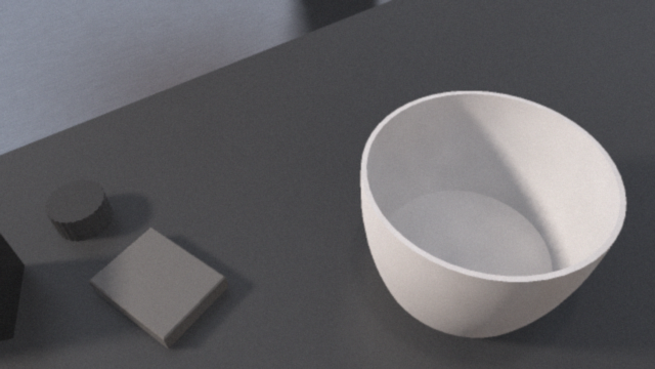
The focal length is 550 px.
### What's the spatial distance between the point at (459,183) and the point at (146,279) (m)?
~0.18 metres

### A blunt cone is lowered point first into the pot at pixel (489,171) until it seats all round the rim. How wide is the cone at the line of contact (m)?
~0.11 metres

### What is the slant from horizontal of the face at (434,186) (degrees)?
~72°

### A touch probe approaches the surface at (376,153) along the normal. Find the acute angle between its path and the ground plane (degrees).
~2°

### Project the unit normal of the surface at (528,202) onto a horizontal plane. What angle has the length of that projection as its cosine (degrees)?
~16°

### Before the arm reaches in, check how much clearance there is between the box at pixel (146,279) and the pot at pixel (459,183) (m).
~0.08 metres

